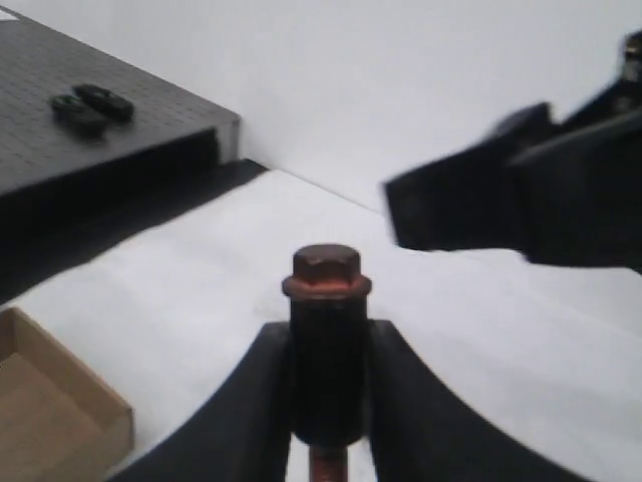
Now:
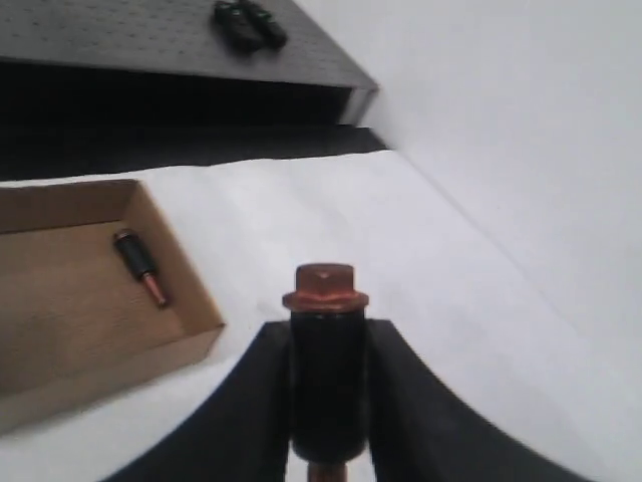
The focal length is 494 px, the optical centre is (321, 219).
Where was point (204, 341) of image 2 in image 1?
[122, 434]
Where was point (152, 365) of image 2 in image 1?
[75, 477]
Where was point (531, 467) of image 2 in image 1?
on the gripper
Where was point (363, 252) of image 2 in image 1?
[271, 277]
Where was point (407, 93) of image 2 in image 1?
[268, 114]
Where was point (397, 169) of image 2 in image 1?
[285, 185]
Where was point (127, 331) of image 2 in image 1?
[48, 455]
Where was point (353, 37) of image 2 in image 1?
[200, 81]
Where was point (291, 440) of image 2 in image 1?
on the gripper
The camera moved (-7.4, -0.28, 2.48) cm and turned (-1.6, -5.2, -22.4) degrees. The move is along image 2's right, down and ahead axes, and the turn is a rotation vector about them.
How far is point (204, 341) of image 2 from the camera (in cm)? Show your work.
In image 1: (122, 434)
Lens distortion: small
Corrected for the turn = (122, 434) rotated by (1.6, 5.2, 22.4) degrees = (113, 332)
Parallax in x = 113 - 204 = -91 px
Pixels from centre = 113 - 321 = -208 px
Depth = (focal length · move right - pixels from centre · move ahead) / parallax = (494 · (-7.4) - (-208) · 2.48) / (-91) = (-3655.6 - (-515.84)) / (-91) = -3139.76 / (-91) = 34.5 cm
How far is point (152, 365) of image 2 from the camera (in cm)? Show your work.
In image 1: (75, 477)
Lens distortion: small
Corrected for the turn = (75, 477) rotated by (1.6, 5.2, 22.4) degrees = (59, 351)
Parallax in x = 59 - 152 = -93 px
Pixels from centre = 59 - 321 = -262 px
Depth = (focal length · move right - pixels from centre · move ahead) / parallax = (494 · (-7.4) - (-262) · 2.48) / (-93) = (-3655.6 - (-649.76)) / (-93) = -3005.84 / (-93) = 32.3 cm
